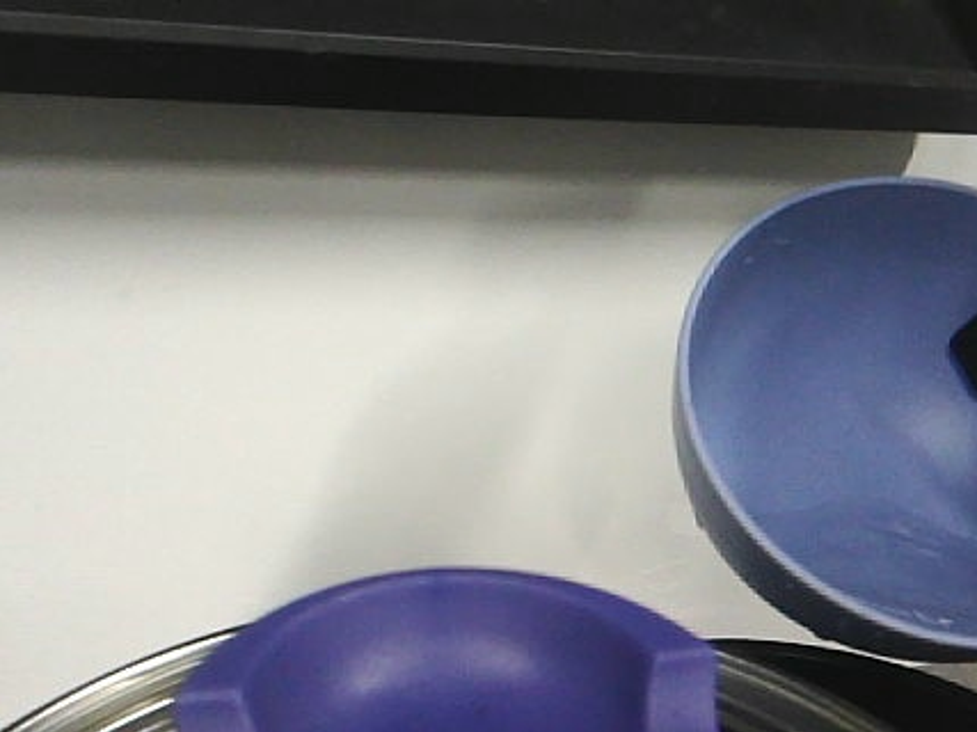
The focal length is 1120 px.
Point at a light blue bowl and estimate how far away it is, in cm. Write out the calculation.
Location: (886, 412)
Opposite edges: (939, 181), (939, 659)
Span in pixels = 659 - 181 = 478 px
Actual span ≈ 13.6 cm
Distance from the camera = focal length * actual span / span in pixels = 1120 * 13.6 / 478 = 31.9 cm
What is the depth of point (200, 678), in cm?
11.2
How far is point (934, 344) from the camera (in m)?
0.347
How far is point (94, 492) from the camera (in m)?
0.470
